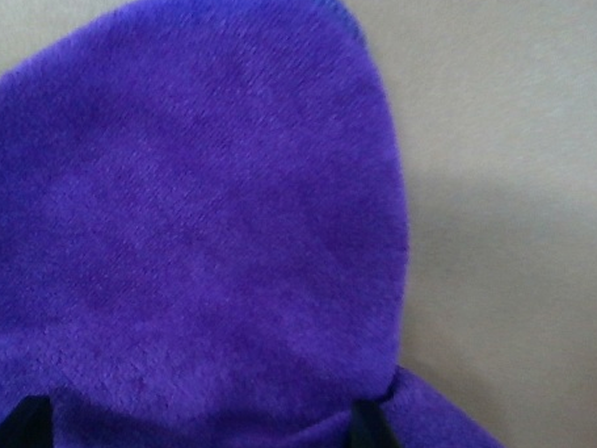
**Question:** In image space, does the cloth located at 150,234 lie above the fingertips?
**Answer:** Yes.

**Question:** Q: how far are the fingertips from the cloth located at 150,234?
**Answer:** Approximately 0.060 meters.

